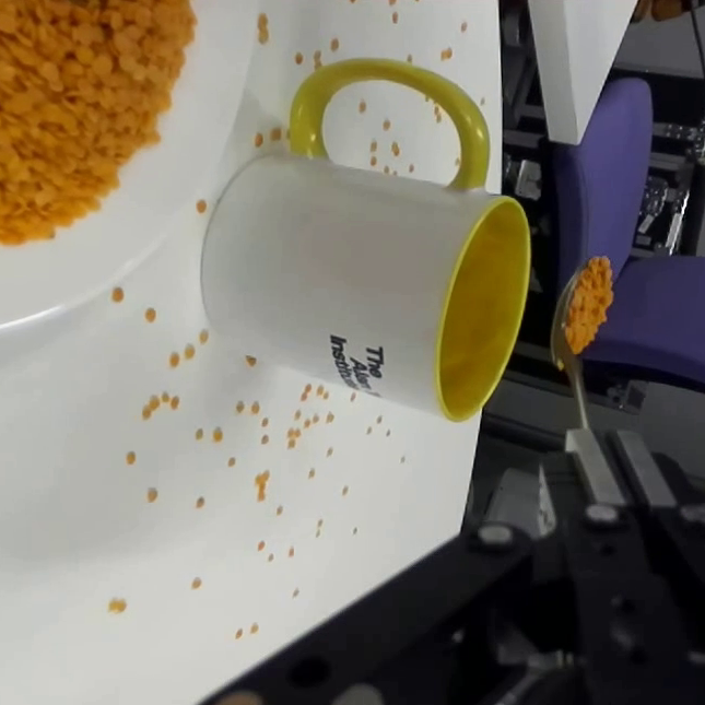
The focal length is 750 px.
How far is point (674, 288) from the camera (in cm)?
165.2
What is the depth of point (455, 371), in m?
0.29
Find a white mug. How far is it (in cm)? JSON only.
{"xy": [328, 263], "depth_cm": 24.4}
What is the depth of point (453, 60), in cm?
40.3
